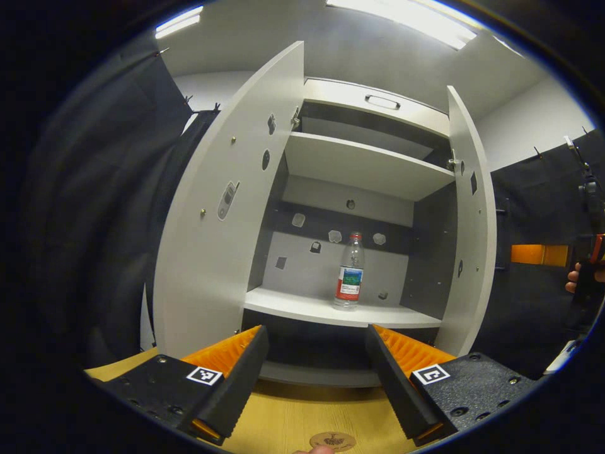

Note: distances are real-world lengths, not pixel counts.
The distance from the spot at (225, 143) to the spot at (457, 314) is 20.7 inches.
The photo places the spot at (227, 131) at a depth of 7.2 inches.
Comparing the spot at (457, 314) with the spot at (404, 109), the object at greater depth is the spot at (404, 109).
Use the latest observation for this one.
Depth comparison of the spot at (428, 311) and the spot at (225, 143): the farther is the spot at (428, 311).
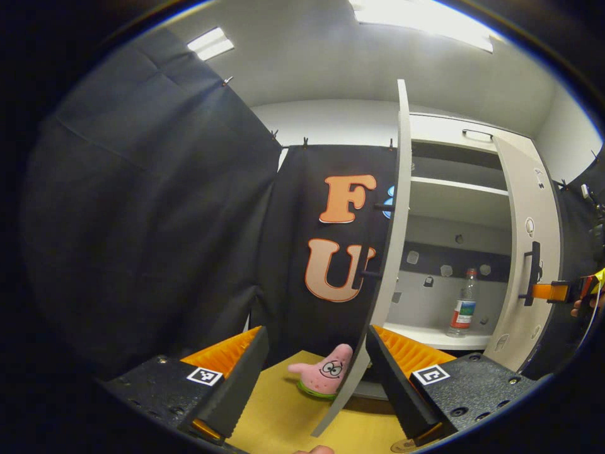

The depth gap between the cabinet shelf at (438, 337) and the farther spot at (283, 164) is 32.0 inches.
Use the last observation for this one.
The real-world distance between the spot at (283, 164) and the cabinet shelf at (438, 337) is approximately 47.3 inches.
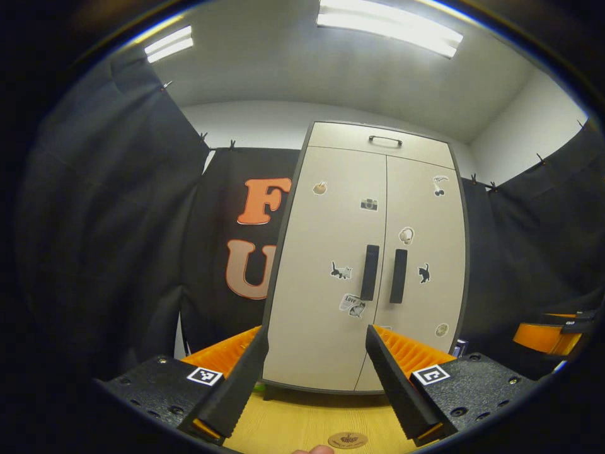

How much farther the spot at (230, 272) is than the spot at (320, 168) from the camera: 15.6 inches.
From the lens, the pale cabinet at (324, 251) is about 18.6 inches away.
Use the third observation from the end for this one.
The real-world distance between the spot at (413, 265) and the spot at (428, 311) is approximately 7.8 inches.
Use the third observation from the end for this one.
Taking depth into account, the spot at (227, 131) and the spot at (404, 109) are 21.9 inches apart.
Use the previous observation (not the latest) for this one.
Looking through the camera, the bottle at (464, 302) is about 14.6 inches away.
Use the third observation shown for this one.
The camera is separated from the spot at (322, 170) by 21.7 inches.
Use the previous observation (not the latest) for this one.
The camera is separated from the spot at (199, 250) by 26.0 inches.
